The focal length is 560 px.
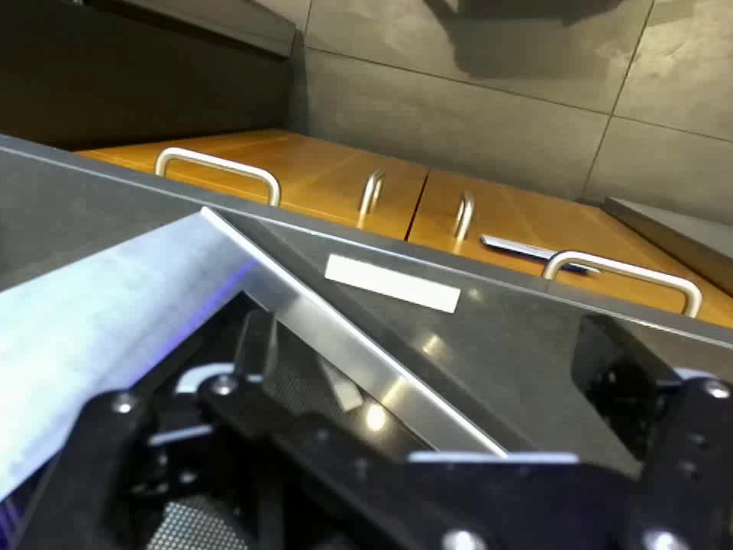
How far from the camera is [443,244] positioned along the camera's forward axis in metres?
0.498

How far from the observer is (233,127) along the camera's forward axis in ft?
2.968

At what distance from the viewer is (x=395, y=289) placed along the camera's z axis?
33.0 cm

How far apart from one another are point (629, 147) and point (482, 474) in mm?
1141

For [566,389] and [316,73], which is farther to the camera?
[316,73]

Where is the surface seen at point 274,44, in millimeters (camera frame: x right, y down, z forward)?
(-169, -421, 1014)

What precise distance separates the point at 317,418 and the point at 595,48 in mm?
1143

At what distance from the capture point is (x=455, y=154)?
1.152m

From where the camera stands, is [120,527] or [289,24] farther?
[289,24]

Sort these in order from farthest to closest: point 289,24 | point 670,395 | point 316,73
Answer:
point 316,73 > point 289,24 > point 670,395

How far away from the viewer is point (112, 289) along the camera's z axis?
207mm

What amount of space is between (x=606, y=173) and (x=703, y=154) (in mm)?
164

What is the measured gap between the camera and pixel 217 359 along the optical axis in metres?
0.216

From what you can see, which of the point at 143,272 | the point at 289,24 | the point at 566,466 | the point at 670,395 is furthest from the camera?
the point at 289,24

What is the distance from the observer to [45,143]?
46.5 cm

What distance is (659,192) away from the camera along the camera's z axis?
110.6cm

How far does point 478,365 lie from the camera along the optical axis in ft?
1.095

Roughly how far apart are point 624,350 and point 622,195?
1.080 m

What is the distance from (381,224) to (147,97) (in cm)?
31.8

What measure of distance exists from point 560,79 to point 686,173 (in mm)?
292

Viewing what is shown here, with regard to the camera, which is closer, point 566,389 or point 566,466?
point 566,466

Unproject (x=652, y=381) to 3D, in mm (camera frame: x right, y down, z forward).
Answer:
(64, 24, 131)

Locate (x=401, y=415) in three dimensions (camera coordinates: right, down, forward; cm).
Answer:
(1.9, 7.9, 31.5)
